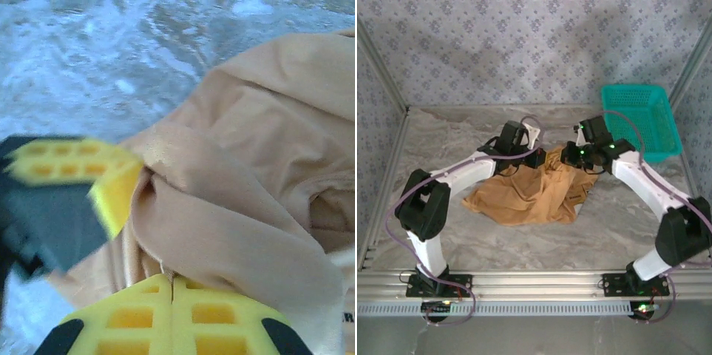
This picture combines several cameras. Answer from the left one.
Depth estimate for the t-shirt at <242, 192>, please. 3.9 in from the camera.
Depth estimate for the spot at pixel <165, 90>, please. 12.2 in from the camera.
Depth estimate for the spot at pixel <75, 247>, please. 5.5 in from the camera.
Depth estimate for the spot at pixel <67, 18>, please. 15.8 in from the camera.
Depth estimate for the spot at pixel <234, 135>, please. 9.4 in from the camera.
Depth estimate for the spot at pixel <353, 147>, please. 8.2 in from the camera.
